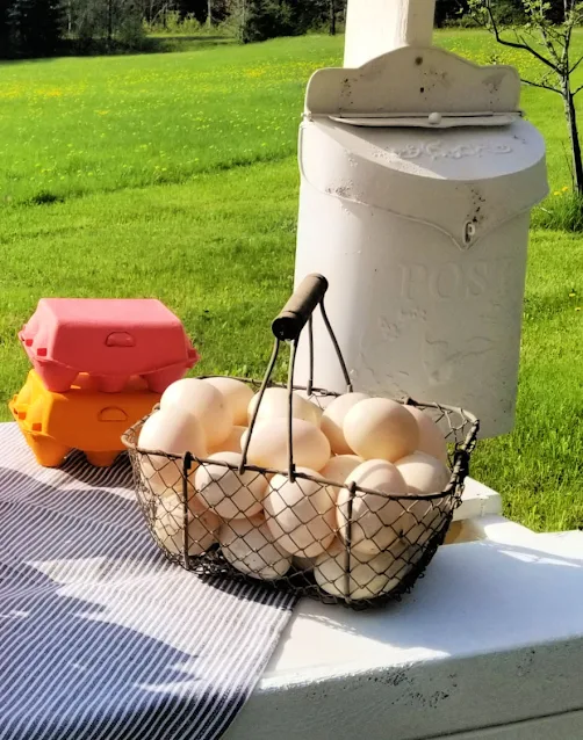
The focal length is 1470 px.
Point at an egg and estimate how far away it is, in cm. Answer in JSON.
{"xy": [372, 507], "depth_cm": 96.8}
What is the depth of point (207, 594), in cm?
102.0
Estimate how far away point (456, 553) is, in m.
1.09
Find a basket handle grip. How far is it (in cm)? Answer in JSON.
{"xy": [300, 307], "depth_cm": 100.8}
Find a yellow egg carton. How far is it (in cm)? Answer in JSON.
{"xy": [79, 419], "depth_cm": 125.1}
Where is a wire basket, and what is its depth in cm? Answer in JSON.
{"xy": [297, 498], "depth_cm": 98.1}
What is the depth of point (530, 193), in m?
1.30
